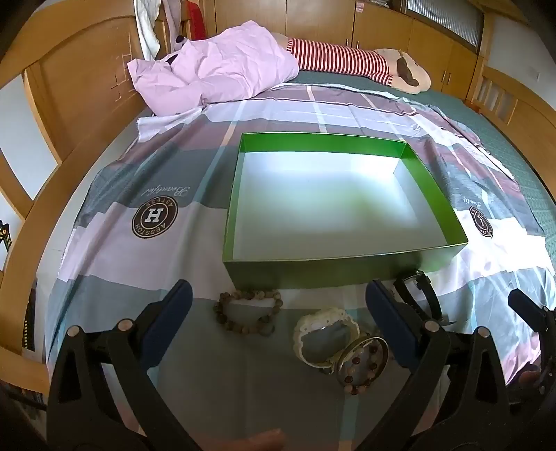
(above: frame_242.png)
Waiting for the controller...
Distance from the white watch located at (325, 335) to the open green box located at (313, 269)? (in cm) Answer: 7.9 centimeters
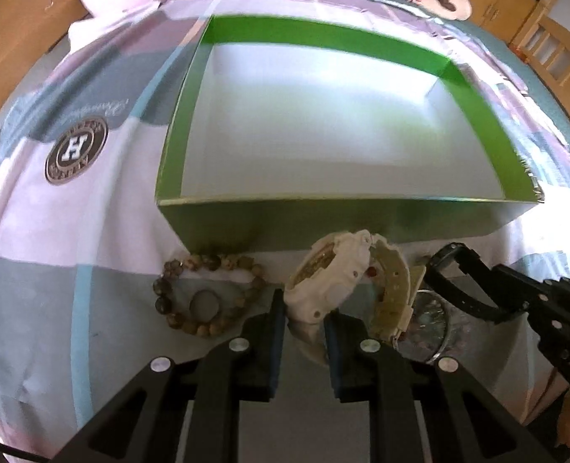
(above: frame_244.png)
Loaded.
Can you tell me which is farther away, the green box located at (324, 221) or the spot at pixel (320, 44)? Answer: The spot at pixel (320, 44)
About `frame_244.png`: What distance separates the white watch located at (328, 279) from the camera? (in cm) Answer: 9.8 centimeters
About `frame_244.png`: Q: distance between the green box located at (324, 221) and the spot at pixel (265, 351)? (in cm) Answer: 7.4 centimeters
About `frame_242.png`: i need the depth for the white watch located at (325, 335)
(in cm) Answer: 19.6 centimeters
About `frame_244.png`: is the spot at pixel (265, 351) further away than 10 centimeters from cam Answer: No
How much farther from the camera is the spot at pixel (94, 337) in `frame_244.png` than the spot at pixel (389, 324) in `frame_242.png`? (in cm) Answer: 4.9 centimeters
